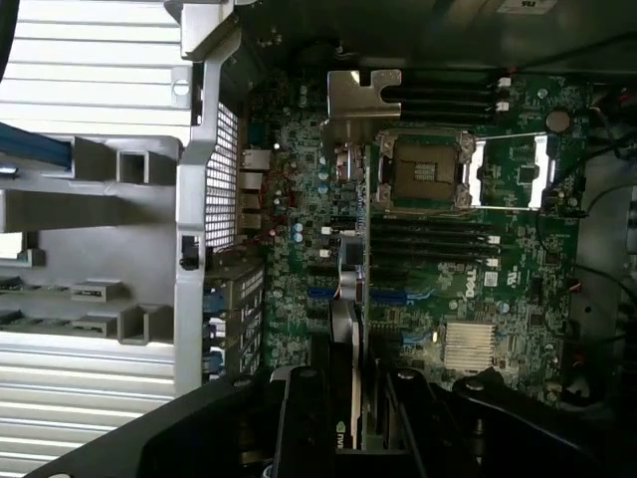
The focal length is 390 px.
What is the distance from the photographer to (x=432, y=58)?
1.078ft

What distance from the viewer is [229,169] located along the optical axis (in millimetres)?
307

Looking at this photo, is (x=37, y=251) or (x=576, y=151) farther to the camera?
(x=37, y=251)

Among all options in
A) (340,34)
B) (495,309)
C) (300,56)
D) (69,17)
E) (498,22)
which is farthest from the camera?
(69,17)

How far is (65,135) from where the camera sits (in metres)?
0.354

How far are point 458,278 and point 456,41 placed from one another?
0.197 meters

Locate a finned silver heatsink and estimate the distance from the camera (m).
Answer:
(468, 344), 0.358 m

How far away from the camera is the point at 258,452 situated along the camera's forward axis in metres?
0.102

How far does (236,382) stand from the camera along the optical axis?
10.4cm

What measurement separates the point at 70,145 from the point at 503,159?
390mm

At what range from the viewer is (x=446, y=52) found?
0.313 m

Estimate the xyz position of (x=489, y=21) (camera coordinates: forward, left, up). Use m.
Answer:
(0.260, -0.115, 0.149)

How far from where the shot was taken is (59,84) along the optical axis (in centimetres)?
39.5

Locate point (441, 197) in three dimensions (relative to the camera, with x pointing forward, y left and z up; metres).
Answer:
(0.351, -0.111, 0.041)

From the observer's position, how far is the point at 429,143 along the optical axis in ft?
1.145

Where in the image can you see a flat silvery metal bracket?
[363,95]

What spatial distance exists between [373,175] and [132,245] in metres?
0.248

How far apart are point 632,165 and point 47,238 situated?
56.8 cm

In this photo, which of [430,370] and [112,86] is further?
[112,86]
